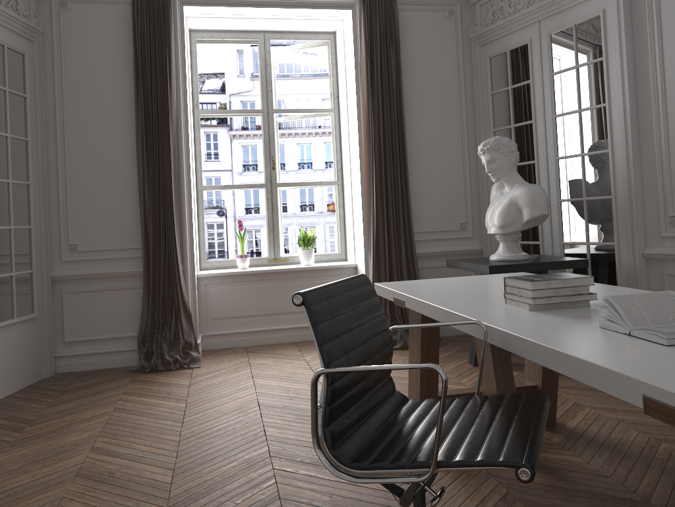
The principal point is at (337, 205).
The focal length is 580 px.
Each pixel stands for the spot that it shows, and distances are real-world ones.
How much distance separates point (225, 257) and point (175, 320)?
3725 millimetres

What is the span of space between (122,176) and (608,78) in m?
3.84

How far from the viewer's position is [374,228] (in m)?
5.08

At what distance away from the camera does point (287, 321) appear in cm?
542

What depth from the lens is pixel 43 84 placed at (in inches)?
187

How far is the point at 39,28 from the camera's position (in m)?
4.62

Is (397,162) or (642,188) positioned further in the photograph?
(397,162)

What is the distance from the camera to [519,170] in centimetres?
497

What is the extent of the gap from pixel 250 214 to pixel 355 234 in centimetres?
337

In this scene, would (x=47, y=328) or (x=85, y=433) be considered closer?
(x=85, y=433)

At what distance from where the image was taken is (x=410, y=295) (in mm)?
2631

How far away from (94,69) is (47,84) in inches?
15.2

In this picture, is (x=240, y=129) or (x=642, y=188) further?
(x=240, y=129)

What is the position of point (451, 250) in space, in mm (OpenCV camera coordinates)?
(1047, 406, 5336)

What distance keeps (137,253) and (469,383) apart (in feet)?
9.30

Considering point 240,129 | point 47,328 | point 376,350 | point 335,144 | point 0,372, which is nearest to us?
point 376,350

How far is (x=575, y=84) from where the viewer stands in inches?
174

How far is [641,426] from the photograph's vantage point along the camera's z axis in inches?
115

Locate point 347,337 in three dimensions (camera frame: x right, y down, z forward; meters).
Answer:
(0.03, 0.36, 1.61)

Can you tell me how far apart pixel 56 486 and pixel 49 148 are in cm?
298

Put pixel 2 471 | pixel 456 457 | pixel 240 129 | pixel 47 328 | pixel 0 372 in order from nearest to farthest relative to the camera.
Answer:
pixel 456 457 < pixel 2 471 < pixel 0 372 < pixel 47 328 < pixel 240 129

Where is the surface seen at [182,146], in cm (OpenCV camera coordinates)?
(-130, -50, 490)

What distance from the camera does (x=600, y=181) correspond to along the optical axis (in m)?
4.25
